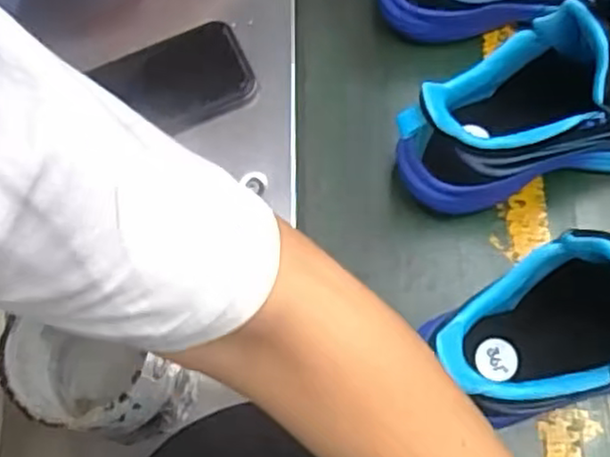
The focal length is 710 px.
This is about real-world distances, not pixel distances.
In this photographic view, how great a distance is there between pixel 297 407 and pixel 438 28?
398 millimetres

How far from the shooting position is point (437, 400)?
10.86 inches

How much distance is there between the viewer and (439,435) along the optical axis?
27.5 centimetres

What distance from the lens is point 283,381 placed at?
272 mm

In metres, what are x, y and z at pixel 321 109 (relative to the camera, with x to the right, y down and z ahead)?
(0.014, -0.106, 0.623)

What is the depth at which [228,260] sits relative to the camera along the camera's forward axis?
24.8cm

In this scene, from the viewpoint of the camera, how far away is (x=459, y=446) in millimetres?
278

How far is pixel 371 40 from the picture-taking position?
617 mm

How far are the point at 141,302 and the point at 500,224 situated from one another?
0.372 m

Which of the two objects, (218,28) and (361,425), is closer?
(361,425)

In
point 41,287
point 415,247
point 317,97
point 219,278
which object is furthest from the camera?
point 317,97

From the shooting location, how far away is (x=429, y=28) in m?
0.580

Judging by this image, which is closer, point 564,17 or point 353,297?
point 353,297

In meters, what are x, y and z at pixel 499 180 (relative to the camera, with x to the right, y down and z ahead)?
(0.139, -0.034, 0.500)

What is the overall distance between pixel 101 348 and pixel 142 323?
23.2 cm

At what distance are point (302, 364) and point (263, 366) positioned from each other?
0.63 inches

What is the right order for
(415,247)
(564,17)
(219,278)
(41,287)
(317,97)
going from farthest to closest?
(317,97) → (415,247) → (564,17) → (219,278) → (41,287)

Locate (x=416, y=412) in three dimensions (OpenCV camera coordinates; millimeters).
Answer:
(42, 69, 272)

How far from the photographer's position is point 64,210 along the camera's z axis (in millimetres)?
211

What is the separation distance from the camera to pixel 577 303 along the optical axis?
1.537 ft

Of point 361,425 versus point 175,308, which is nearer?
point 175,308

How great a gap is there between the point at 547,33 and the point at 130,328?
358 millimetres

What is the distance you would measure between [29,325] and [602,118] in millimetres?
375
